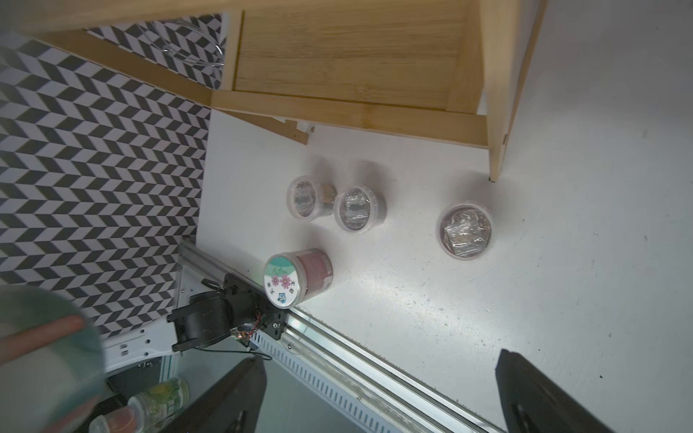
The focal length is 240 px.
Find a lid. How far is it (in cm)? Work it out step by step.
Pixel: (285, 272)
Edges: (285, 253), (285, 308)
Size in the image = 308 − 253 = 55 px
Actual size ≈ 8.1 cm
Depth = focal length × actual size / size in the image = 240 × 8.1 / 55 = 35.3 cm
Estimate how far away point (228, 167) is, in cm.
55.3
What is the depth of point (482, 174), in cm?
32.9
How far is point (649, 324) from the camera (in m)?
0.262
